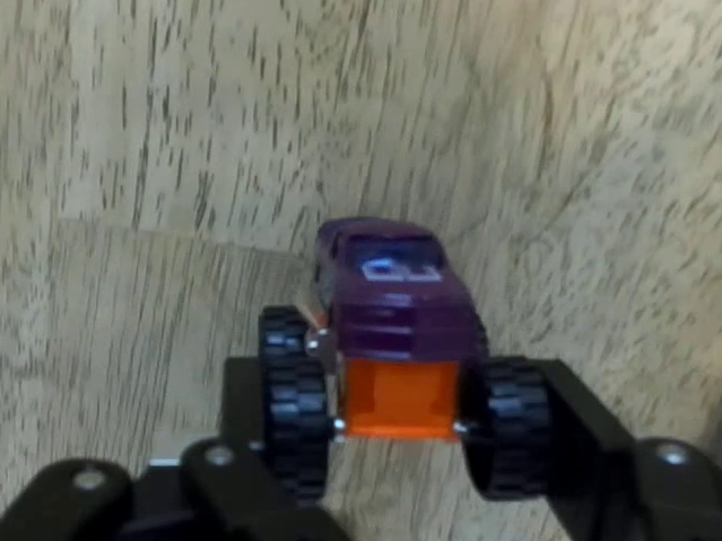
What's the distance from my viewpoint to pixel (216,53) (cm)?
Approximately 19.2 cm
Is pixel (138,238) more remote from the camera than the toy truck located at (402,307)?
Yep
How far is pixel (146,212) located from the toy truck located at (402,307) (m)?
Approximately 0.080 m
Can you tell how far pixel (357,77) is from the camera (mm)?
Approximately 199 mm
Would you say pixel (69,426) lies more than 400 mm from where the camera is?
Nope
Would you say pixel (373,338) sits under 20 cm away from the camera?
Yep
